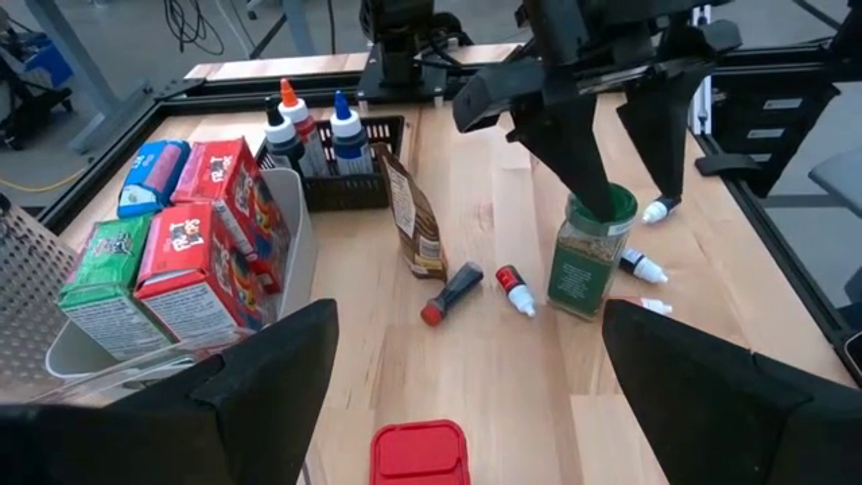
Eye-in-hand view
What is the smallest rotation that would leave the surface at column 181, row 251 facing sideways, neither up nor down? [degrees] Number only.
84

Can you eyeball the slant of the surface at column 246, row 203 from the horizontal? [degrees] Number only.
88

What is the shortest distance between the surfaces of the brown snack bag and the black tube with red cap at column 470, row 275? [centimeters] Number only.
0.9

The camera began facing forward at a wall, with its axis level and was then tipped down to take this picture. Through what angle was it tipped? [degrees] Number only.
46

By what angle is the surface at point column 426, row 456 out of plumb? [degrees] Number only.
88

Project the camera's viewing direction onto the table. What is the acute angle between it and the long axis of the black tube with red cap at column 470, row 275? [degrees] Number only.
47

